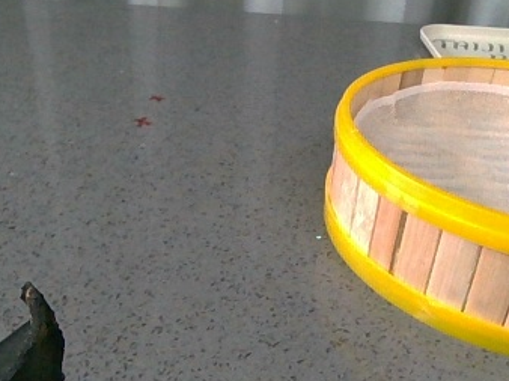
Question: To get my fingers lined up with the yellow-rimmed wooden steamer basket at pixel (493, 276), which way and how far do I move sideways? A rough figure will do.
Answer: right by 93 millimetres

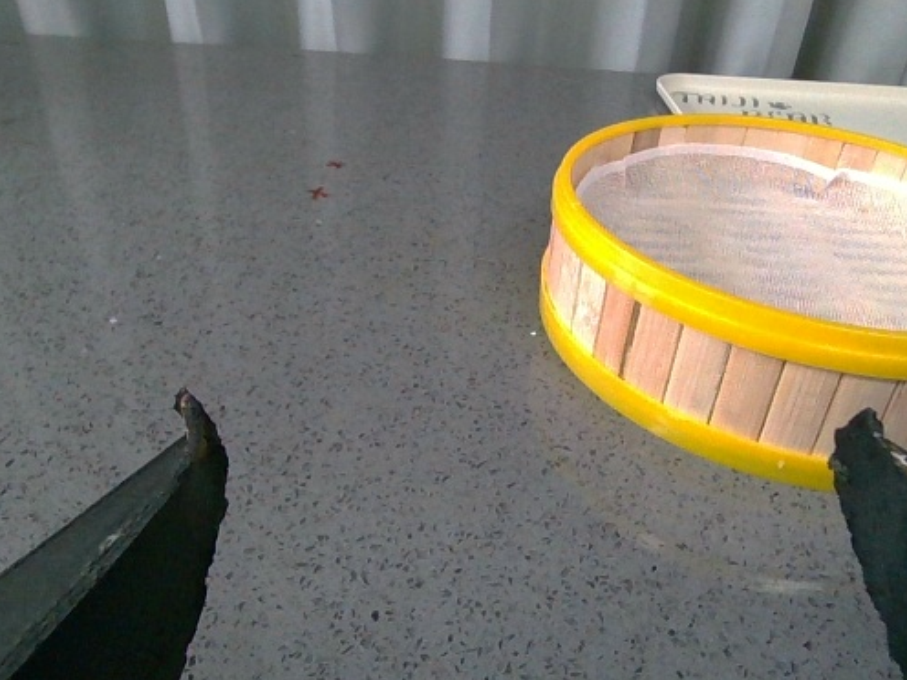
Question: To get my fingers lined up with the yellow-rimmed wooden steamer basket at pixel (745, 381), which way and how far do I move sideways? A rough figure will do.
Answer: right by 91 millimetres

